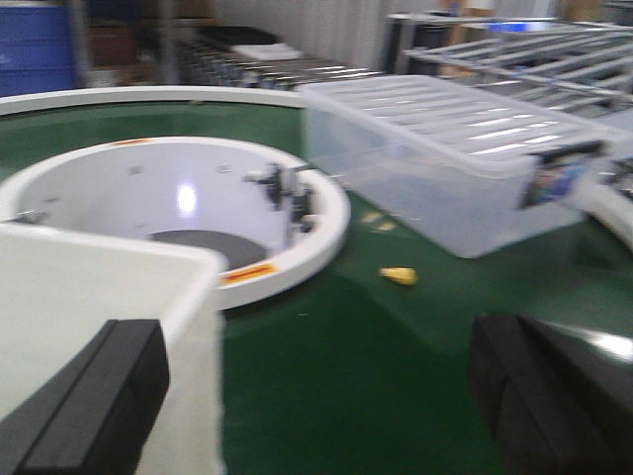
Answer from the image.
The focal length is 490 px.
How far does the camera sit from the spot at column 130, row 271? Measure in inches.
14.3 in
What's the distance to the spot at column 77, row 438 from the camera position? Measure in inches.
3.2 in
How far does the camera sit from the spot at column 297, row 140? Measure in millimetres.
1320 mm
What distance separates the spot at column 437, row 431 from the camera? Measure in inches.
19.4 in
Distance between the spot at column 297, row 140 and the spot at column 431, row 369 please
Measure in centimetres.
86.6 cm
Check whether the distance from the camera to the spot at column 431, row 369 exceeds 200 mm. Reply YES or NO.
YES
